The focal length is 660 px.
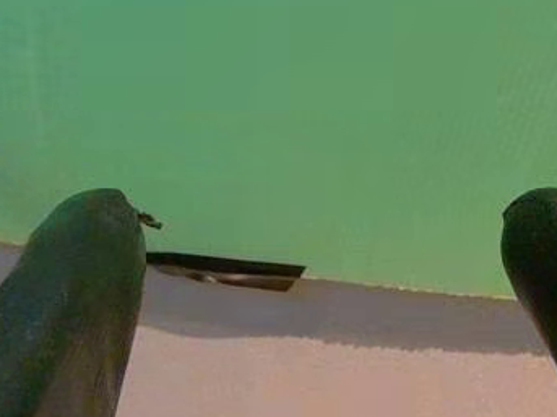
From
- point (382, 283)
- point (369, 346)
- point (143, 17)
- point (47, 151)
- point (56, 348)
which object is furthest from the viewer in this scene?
point (369, 346)

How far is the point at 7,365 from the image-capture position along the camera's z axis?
6.2cm

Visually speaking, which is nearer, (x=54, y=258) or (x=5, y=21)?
(x=54, y=258)

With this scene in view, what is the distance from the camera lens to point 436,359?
0.280 metres

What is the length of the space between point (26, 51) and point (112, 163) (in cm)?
4.2

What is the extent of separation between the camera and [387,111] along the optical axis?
0.198 m

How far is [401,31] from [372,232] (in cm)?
7.1

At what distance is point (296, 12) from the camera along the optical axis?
0.181 meters

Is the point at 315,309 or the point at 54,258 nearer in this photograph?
the point at 54,258

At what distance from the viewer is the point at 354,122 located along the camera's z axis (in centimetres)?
20.1

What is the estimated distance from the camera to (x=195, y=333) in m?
0.272

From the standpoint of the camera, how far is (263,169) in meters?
0.211

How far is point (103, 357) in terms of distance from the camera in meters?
0.077

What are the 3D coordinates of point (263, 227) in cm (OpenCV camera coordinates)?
(-0.5, 0.6, 22.5)

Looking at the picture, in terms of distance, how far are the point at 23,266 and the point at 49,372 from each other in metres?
0.018

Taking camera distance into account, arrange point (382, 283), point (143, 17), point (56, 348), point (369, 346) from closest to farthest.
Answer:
point (56, 348) → point (143, 17) → point (382, 283) → point (369, 346)

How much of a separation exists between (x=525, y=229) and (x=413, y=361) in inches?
7.81

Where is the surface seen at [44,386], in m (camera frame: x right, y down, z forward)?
(-0.022, 0.017, 0.062)

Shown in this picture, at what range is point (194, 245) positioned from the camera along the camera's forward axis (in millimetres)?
229

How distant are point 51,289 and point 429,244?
17.4cm

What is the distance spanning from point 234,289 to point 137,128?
0.083m

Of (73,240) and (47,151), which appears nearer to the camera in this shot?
(73,240)

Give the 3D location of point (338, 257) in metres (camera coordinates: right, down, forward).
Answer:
(0.021, 0.017, 0.231)
